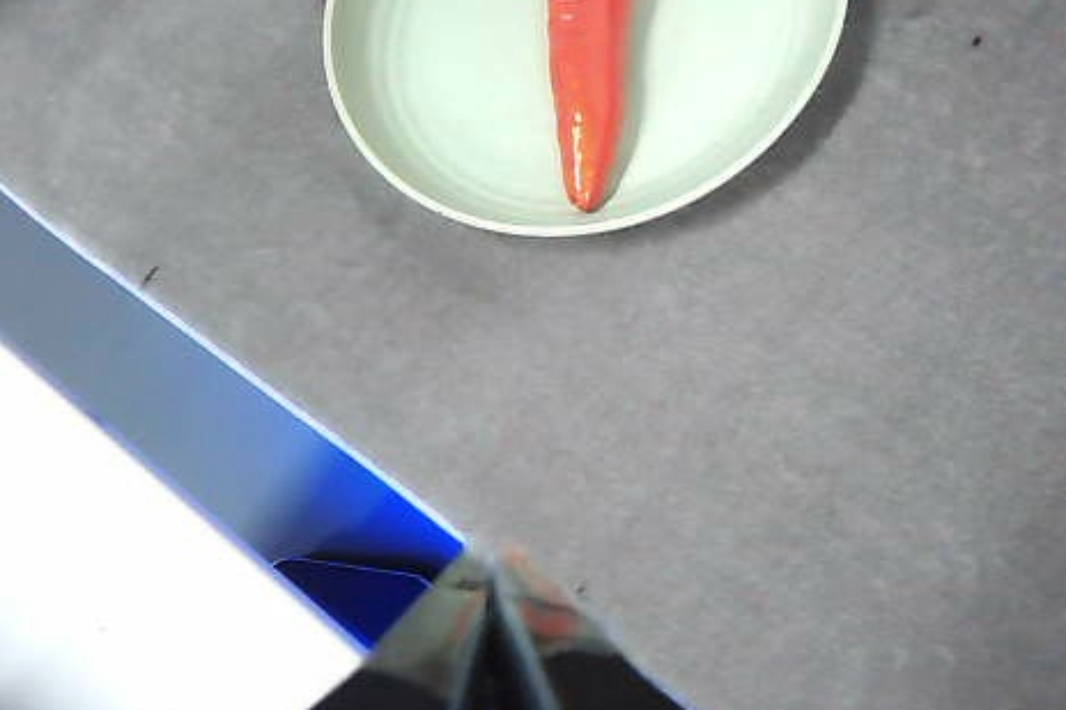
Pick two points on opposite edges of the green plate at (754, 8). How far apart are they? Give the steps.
Real span ~ 19.5 cm
Edge pixels: (325, 51), (843, 16)
Span in pixels = sqrt((843 - 325)**2 + (51 - 16)**2) = 519 px
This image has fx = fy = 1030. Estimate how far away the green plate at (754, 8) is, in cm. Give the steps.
Distance = focal length * real span / span in pixels = 1030 * 19.5 / 519 = 38.7 cm
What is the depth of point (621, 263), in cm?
38.3
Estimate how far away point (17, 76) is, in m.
0.468
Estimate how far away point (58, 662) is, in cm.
38.3
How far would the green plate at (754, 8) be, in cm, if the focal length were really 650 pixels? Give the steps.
Distance = focal length * real span / span in pixels = 650 * 19.5 / 519 = 24.4 cm
